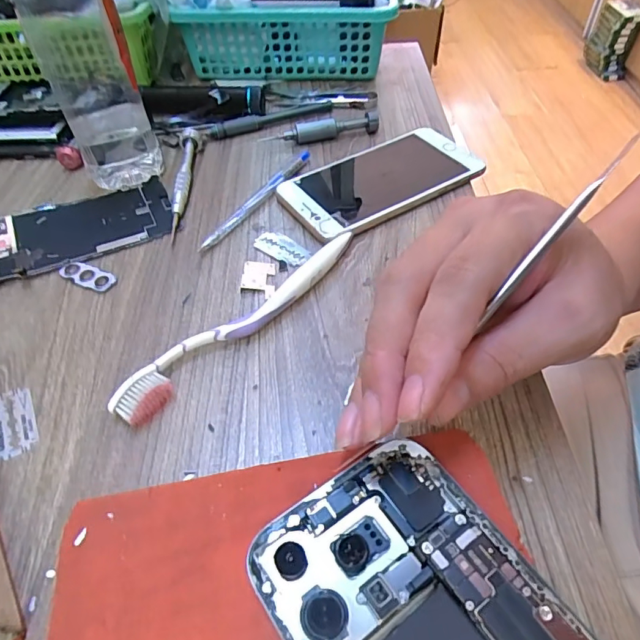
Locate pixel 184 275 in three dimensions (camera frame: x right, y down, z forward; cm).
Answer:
(-9.1, -3.0, 31.8)

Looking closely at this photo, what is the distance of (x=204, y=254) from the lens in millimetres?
330

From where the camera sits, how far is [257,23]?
0.46 meters

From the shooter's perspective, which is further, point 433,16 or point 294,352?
point 433,16

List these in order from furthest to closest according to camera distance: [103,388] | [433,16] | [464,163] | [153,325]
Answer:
1. [433,16]
2. [464,163]
3. [153,325]
4. [103,388]

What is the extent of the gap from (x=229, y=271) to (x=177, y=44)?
39.8 centimetres

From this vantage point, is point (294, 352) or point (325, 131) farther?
point (325, 131)

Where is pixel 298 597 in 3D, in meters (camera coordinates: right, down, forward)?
(-0.007, 0.088, 0.151)

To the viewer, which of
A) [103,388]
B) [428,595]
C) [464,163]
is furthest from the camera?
[464,163]

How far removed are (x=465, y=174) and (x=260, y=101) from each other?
8.38 inches

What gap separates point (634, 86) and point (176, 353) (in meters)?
2.29

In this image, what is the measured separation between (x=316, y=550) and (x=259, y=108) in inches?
16.23

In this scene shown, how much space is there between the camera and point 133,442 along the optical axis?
241mm

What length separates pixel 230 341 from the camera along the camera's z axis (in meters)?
0.28

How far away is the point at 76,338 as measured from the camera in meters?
0.28

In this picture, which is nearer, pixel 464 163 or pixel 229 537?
pixel 229 537

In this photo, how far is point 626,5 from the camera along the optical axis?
1.82 metres

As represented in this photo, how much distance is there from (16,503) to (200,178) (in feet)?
0.87

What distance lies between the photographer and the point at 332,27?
446 mm

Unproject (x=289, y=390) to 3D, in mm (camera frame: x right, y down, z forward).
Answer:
(-16, 38, 258)

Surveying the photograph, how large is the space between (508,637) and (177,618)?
0.346 feet

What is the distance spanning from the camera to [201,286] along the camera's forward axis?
1.019ft

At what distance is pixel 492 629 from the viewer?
0.14 m
